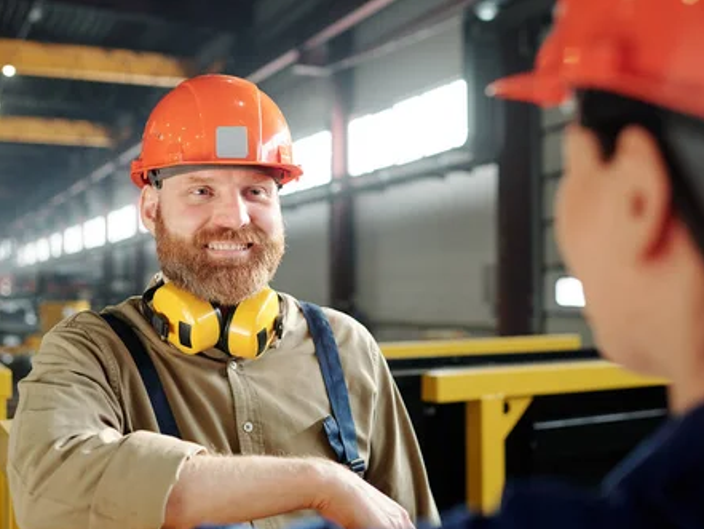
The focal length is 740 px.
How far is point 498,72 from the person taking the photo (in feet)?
21.5

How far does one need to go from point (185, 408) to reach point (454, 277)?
6244 millimetres

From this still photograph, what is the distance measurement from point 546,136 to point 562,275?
50.2 inches

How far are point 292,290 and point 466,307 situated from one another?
4386 millimetres

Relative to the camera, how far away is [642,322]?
0.66 metres

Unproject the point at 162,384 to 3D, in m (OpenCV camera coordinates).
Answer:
(-0.45, 0.29, 1.76)

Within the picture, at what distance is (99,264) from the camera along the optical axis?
22.0 meters

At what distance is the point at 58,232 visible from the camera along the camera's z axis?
2729 centimetres

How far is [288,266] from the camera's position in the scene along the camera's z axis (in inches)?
459

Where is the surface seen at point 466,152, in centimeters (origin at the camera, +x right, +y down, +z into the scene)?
(107, -104, 691)

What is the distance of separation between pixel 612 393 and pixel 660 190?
6.82 ft

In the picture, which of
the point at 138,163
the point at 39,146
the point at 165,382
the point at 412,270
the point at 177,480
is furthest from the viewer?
the point at 39,146

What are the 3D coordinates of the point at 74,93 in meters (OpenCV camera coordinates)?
(-5.78, -3.55, 15.27)

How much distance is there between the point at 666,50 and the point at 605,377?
195cm

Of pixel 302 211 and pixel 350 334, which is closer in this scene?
pixel 350 334

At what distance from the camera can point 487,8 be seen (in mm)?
6151

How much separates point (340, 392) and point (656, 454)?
1.34m

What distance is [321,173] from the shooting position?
10.1 m

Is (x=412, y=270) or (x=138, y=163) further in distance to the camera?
(x=412, y=270)

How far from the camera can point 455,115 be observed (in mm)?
7233

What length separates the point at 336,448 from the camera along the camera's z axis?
1.82 metres

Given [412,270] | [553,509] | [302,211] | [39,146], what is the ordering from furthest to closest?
[39,146], [302,211], [412,270], [553,509]
